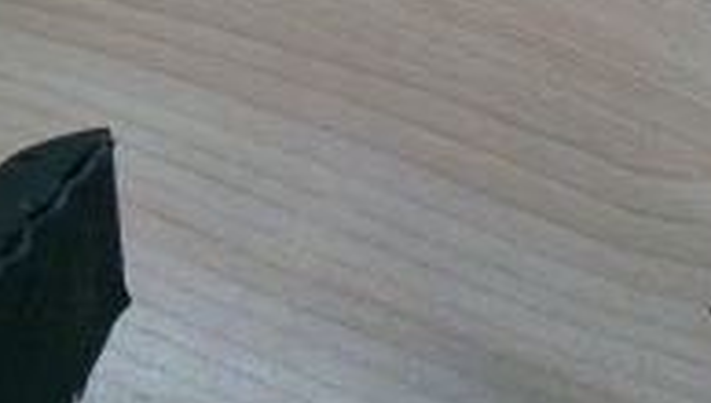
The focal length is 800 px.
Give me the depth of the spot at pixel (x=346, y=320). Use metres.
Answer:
0.142 m
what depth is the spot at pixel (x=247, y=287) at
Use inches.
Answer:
5.7 in
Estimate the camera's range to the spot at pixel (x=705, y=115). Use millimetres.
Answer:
169 mm
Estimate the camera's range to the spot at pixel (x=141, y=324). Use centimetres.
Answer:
13.9 cm
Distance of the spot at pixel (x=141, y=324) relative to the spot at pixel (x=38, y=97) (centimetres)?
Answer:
5.6 cm
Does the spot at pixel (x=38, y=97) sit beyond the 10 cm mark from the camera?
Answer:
Yes
